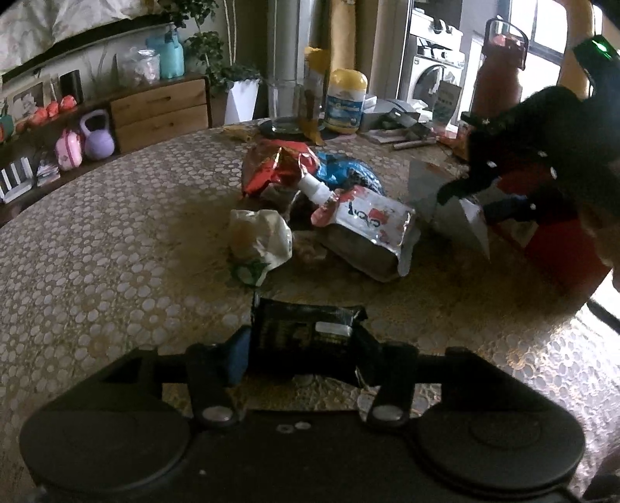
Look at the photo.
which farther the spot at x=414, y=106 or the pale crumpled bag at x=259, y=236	the spot at x=414, y=106
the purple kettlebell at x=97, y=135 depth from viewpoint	103.8 cm
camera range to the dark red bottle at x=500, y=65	34.3 cm
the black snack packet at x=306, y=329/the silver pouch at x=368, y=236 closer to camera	the black snack packet
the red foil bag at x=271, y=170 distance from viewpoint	23.4 cm
